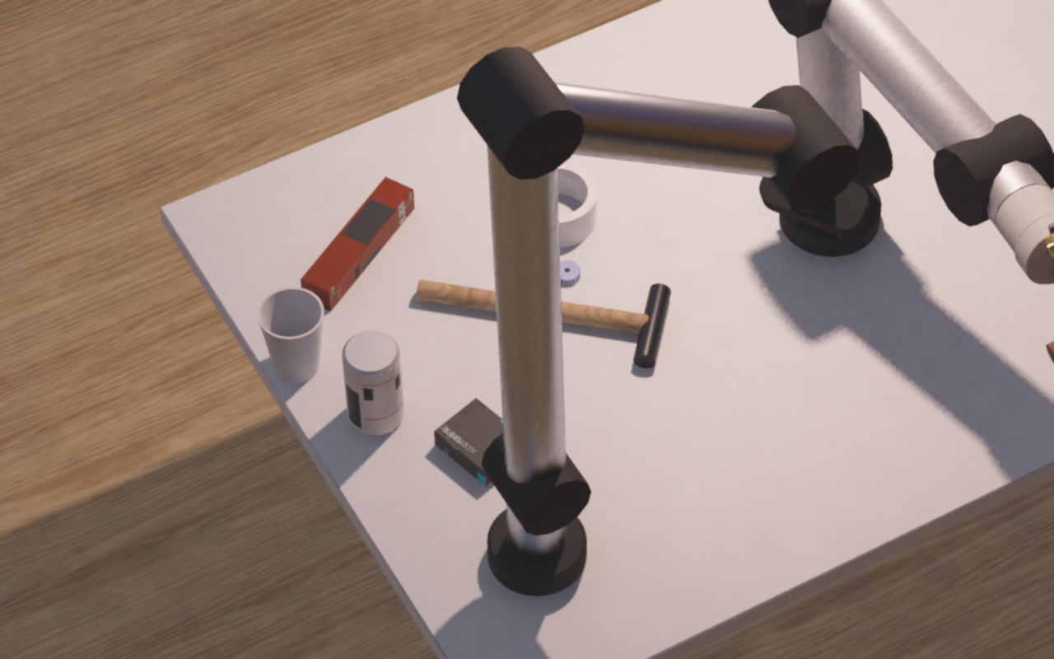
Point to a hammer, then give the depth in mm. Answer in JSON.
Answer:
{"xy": [574, 313], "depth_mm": 3643}

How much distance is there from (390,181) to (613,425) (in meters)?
0.439

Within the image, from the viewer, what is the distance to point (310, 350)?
3.563 metres

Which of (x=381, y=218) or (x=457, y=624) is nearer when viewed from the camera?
(x=457, y=624)

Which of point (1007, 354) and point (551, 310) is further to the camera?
point (1007, 354)

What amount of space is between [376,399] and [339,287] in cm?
21.9

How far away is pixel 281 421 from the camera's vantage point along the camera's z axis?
4.407m

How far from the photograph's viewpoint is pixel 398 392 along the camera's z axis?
352.3cm

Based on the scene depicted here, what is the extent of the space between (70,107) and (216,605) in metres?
0.973

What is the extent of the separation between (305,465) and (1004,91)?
1.146m

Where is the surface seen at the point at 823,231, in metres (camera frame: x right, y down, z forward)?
(0.358, -0.118, 3.702)

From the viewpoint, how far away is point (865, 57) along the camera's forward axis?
3449mm

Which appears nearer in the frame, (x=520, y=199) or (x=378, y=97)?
(x=520, y=199)

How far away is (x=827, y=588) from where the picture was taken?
4220 millimetres

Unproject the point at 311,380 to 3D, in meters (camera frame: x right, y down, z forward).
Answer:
(-0.254, 0.061, 3.613)

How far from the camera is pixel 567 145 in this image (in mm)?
2859

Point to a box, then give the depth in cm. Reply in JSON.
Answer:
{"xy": [359, 242], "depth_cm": 369.5}

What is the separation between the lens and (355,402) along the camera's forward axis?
351.7cm

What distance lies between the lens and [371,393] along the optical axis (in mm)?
3493
